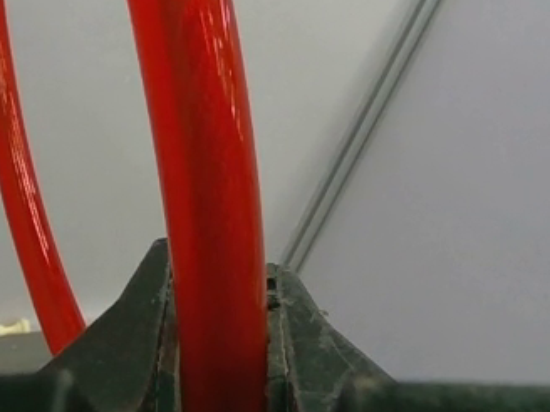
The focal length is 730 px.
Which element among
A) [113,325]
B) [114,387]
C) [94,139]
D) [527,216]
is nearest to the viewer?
[114,387]

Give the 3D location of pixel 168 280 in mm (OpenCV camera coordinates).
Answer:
(-18, 12, 121)

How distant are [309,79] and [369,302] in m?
0.342

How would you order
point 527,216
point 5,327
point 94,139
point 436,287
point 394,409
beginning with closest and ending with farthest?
point 394,409
point 94,139
point 5,327
point 527,216
point 436,287

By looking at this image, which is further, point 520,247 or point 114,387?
point 520,247

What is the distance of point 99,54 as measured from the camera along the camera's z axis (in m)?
0.730

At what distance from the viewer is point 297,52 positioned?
91.6cm

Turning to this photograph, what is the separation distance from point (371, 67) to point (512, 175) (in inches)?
9.79

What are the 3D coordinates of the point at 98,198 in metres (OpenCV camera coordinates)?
(-0.206, -0.009, 0.836)

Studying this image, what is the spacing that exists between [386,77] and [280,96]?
188mm

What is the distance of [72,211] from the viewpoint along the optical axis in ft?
2.695

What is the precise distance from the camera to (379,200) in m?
1.069

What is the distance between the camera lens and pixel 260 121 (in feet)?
3.099

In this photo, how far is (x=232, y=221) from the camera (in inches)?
3.64

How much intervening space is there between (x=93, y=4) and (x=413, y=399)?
717mm

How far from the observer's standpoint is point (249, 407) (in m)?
0.098

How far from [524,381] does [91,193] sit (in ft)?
1.901

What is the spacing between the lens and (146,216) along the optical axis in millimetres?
905

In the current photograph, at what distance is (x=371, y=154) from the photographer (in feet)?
3.543

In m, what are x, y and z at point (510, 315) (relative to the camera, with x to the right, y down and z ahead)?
(0.299, 0.139, 0.933)

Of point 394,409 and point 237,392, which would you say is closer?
point 394,409

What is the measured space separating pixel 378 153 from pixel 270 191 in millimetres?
171

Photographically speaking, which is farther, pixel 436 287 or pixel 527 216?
pixel 436 287
